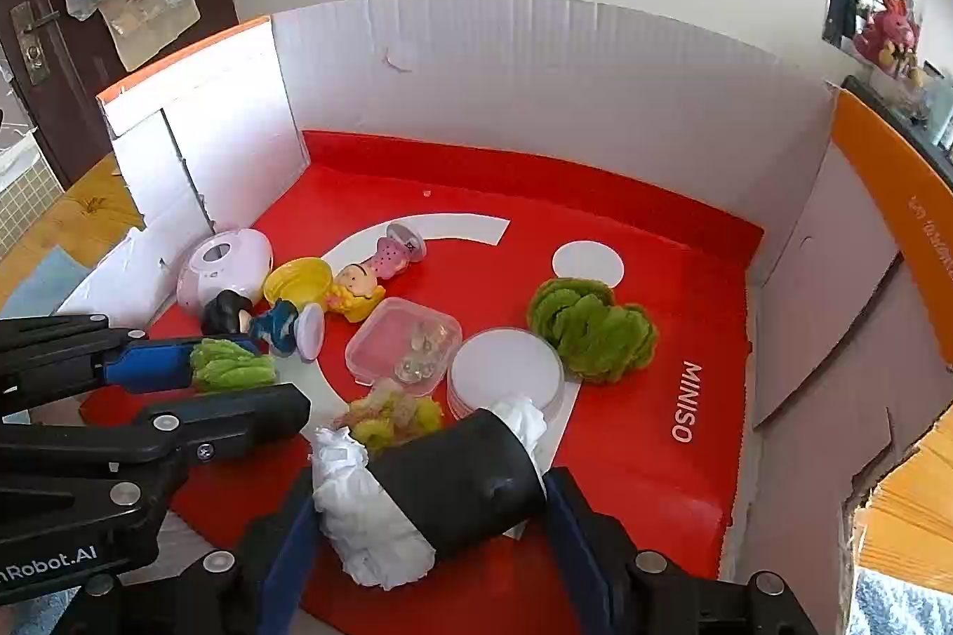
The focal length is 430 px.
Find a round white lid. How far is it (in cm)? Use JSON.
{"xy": [495, 365], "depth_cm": 14.0}
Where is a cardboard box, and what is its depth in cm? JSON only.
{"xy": [791, 296], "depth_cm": 12.7}
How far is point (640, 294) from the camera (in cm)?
16.4
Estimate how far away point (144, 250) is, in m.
0.169
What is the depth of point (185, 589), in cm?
6.1
